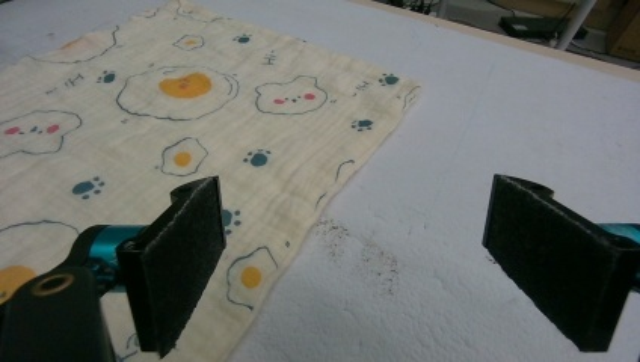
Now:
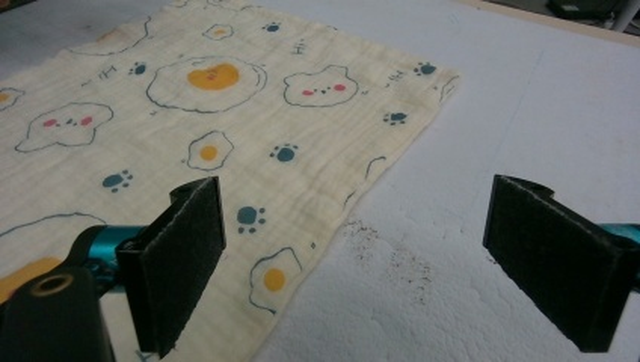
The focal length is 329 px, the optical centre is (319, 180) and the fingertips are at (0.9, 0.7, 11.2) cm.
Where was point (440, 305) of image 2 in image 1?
[406, 294]
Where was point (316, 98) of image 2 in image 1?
[287, 106]
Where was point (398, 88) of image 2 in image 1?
[364, 97]
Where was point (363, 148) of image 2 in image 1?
[332, 153]
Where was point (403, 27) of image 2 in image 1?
[368, 41]
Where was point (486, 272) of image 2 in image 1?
[448, 263]
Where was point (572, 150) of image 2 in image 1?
[520, 152]
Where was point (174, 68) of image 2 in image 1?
[145, 77]
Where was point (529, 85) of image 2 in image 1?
[482, 95]
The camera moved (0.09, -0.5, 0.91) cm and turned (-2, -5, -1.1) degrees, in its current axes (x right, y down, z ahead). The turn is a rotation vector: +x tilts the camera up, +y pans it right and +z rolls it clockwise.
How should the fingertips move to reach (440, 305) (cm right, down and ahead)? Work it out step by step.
In image 1: (406, 294)
Lens distortion: small
Without the rotation = (406, 294) rotated by (2, 5, 1.1) degrees = (434, 286)
Parallax in y = 286 - 305 = -19 px
Pixels from centre = 286 - 180 = 106 px
Depth = (focal length × move down - pixels from centre × move ahead) / parallax = (329 × (-0.5) - 106 × 0.91) / (-19) = (-164.5 - 96.46) / (-19) = -260.96 / (-19) = 13.7 cm
Right of the camera = (x - centre x) × depth / focal length = (440 - 319) × 13.7 / 329 = 5.0 cm
Down from the camera = (y - centre y) × depth / focal length = (305 - 180) × 13.7 / 329 = 5.2 cm
From the fingertips = (right, down, depth) - fingertips = (5.0, 5.2, 13.7) - (0.9, 0.7, 11.2) = (4.1, 4.5, 2.5) cm
If I closed now, would that point be between the fingertips? no
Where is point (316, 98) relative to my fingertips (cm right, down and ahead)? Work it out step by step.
In image 1: (287, 106)
Lens distortion: small
Without the rotation = (287, 106) rotated by (2, 5, 1.1) degrees = (317, 94)
Parallax in y = 94 - 98 = -4 px, too small to triangulate
Estimated depth ≈ 23.3 cm
Right of the camera = (x - centre x) × depth / focal length = (316 - 319) × 23.3 / 329 = -0.2 cm
Down from the camera = (y - centre y) × depth / focal length = (98 - 180) × 23.3 / 329 = -5.8 cm
From the fingertips = (right, down, depth) - fingertips = (-0.2, -5.8, 23.3) - (0.9, 0.7, 11.2) = (-1.1, -6.5, 12.1) cm
If I closed now, would that point be between the fingertips? no
